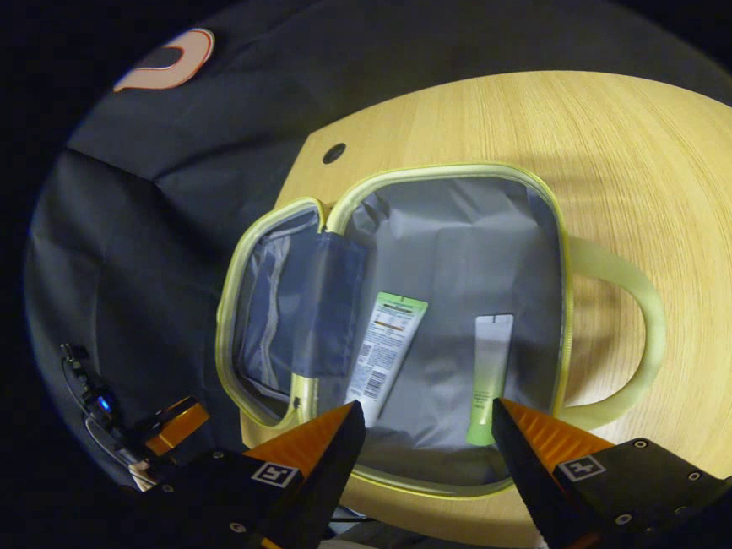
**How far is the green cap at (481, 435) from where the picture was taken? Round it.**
17 cm

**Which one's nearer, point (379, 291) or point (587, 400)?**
Point (587, 400)

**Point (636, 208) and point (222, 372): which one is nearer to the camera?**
Point (636, 208)

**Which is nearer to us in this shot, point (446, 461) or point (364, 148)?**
Point (446, 461)

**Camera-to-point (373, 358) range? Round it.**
25 cm

